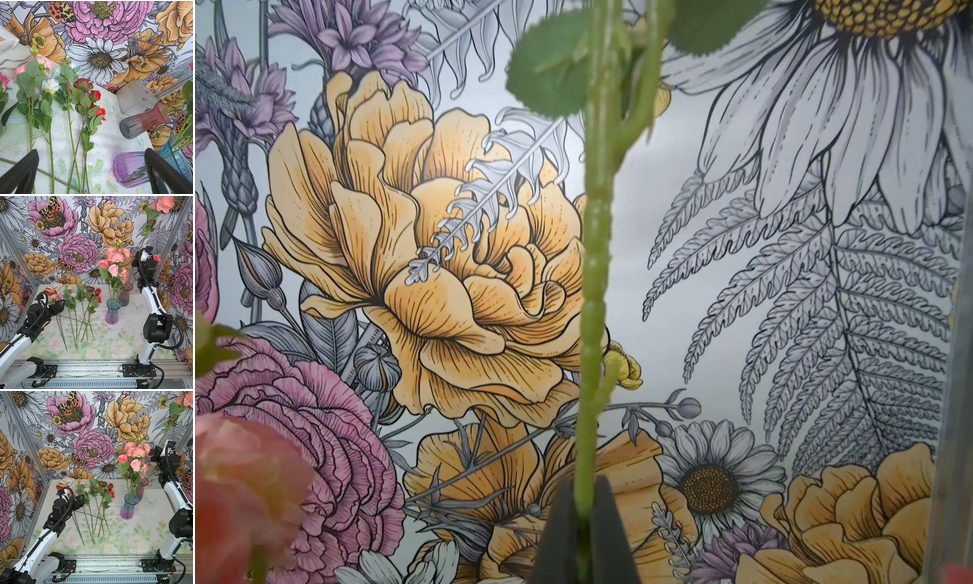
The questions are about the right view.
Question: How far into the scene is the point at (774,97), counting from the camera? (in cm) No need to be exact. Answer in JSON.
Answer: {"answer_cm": 26}

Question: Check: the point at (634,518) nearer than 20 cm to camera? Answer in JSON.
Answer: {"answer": false}

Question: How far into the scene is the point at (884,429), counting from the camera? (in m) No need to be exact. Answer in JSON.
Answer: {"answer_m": 0.29}

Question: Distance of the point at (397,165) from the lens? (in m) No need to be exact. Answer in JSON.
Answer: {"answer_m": 0.30}

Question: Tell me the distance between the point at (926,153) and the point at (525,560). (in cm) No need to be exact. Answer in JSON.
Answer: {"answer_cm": 51}

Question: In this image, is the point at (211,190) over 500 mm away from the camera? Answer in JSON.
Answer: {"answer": false}

